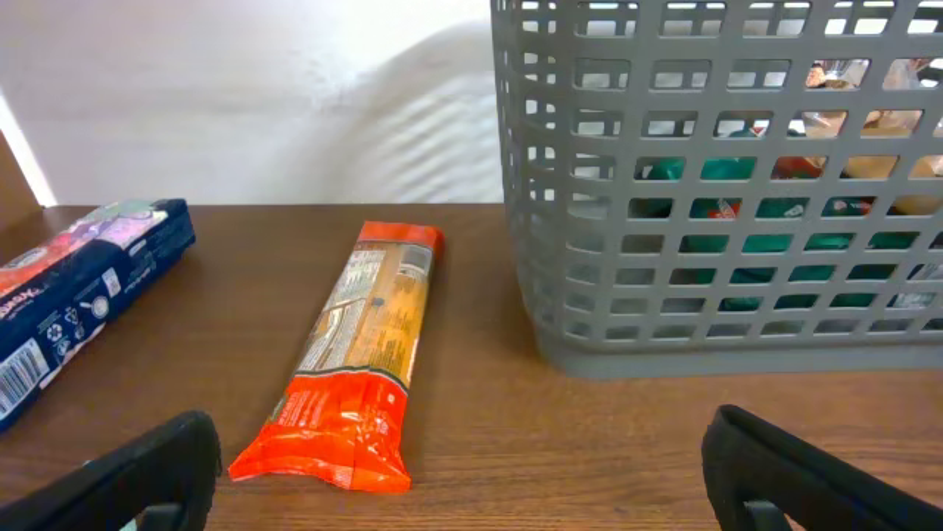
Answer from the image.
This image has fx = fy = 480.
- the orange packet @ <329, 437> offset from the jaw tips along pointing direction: 124 millimeters
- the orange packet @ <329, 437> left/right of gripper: left
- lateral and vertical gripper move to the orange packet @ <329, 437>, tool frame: left: 78 millimeters, then down: 128 millimeters
